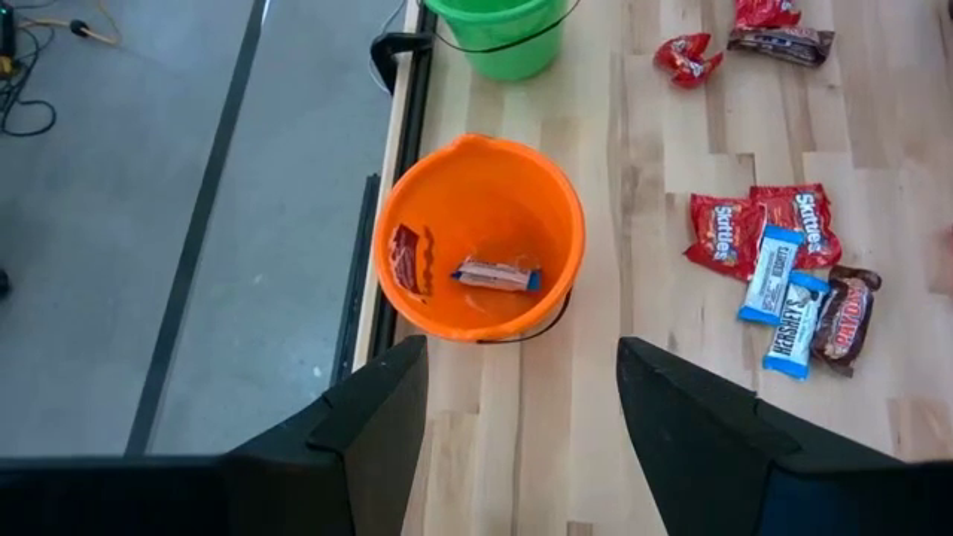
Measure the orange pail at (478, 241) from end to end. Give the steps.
Real size ≈ 16.6 cm
Edge pixels: (447, 337), (512, 142)
Size in pixels = √((512 - 447)² + (337 - 142)²) = 206 px
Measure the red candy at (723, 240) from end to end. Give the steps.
Real size ≈ 7.6 cm
Edge pixels: (720, 273), (728, 198)
Size in pixels = √((728 - 720)² + (273 - 198)²) = 75 px
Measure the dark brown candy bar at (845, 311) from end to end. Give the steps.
Real size ≈ 8.8 cm
Edge pixels: (830, 365), (858, 270)
Size in pixels = √((858 - 830)² + (365 - 270)²) = 99 px
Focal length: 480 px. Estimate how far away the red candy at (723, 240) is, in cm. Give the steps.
Depth = focal length · real size / size in pixels = 480 · 7.6 / 75 = 48.6 cm
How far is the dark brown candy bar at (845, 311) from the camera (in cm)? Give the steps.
Depth = focal length · real size / size in pixels = 480 · 8.8 / 99 = 42.7 cm
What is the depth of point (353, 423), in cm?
6.6
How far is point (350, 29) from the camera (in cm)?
179.5
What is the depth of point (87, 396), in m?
1.58
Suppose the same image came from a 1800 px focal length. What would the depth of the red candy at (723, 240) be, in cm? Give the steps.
Depth = focal length · real size / size in pixels = 1800 · 7.6 / 75 = 182.4 cm
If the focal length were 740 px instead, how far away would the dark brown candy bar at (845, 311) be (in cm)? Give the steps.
Depth = focal length · real size / size in pixels = 740 · 8.8 / 99 = 65.8 cm
